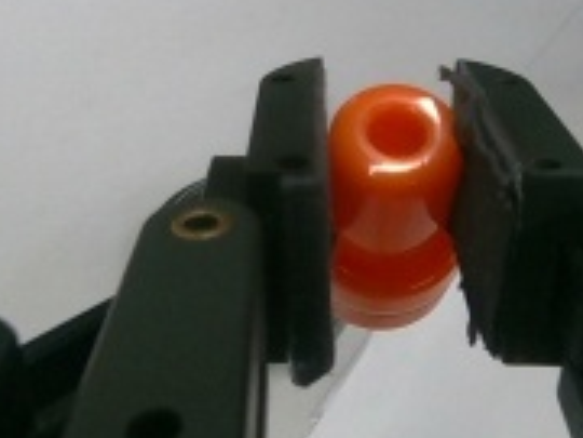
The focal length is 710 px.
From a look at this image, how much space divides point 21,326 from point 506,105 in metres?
0.171

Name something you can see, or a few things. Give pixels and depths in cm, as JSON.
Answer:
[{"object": "orange stamp", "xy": [396, 206], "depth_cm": 9.9}]

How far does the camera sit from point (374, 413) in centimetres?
21.4

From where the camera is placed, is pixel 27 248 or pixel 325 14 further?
pixel 325 14

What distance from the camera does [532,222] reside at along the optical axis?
0.080 metres

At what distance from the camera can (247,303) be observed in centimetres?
6.5

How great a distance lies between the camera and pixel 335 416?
0.212 metres

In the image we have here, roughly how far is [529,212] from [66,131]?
22.0cm

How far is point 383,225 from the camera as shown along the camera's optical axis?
0.334 feet

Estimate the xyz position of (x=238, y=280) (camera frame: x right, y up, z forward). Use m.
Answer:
(-0.005, -0.006, 0.068)

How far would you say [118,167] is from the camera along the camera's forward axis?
0.853ft

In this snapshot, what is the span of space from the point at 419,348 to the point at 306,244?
0.160 m

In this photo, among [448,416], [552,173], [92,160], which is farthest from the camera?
[92,160]

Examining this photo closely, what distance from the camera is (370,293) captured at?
107 millimetres

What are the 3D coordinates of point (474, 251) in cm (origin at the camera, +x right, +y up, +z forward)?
(2.5, -0.4, 9.4)

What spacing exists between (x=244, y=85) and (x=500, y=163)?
0.222 m

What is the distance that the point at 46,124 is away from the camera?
10.54 inches

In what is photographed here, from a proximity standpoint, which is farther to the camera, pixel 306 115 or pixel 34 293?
pixel 34 293
